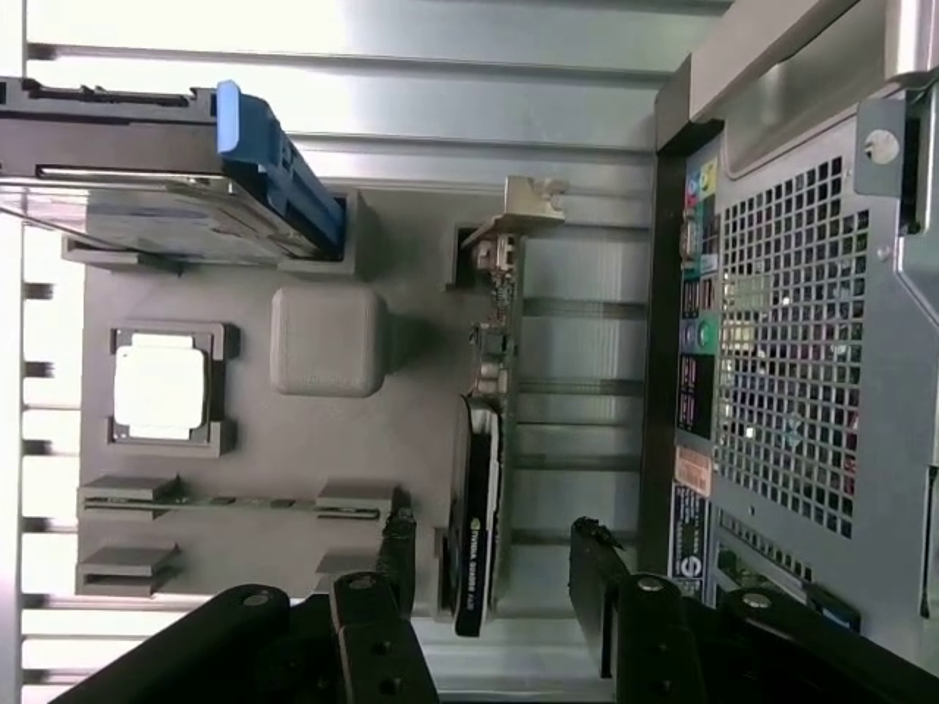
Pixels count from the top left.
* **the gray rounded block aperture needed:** 3.0 cm
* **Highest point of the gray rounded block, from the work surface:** 14.3 cm
